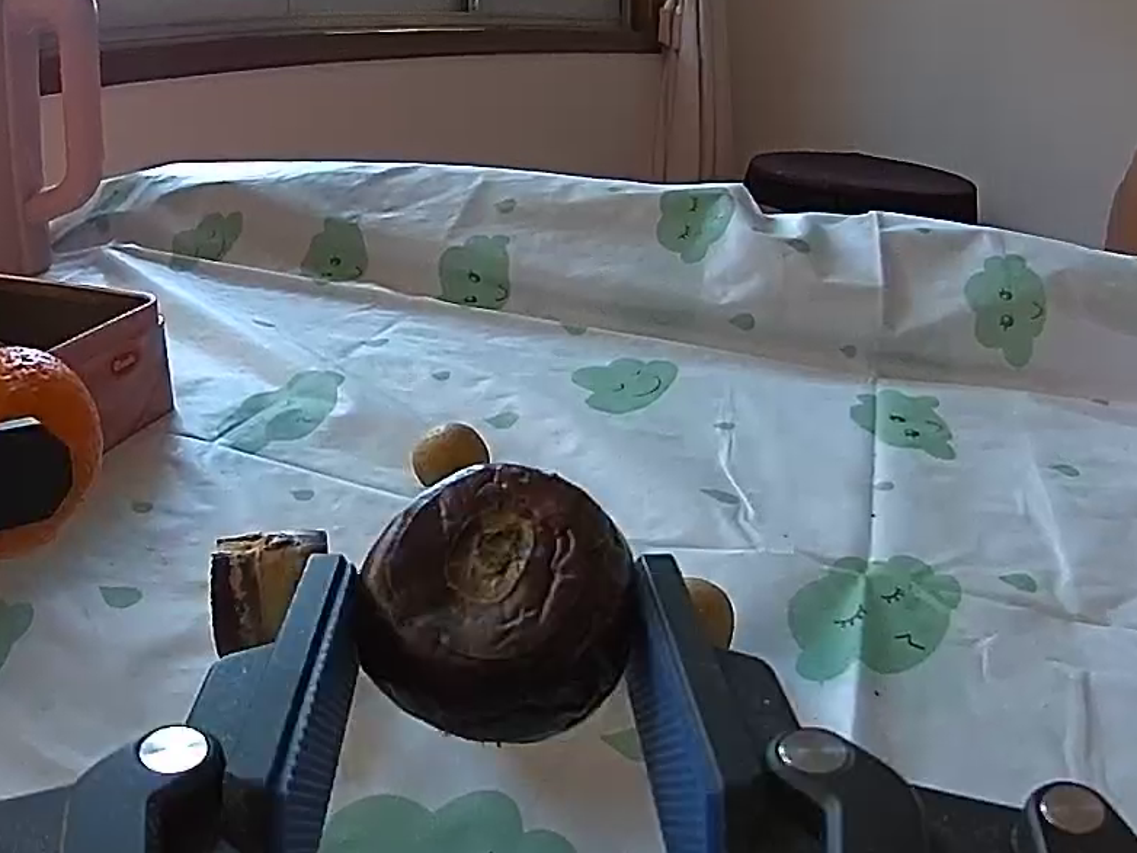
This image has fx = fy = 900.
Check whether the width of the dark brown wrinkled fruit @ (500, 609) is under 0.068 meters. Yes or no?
Yes.
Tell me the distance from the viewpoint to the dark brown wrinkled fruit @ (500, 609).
10.5 centimeters.
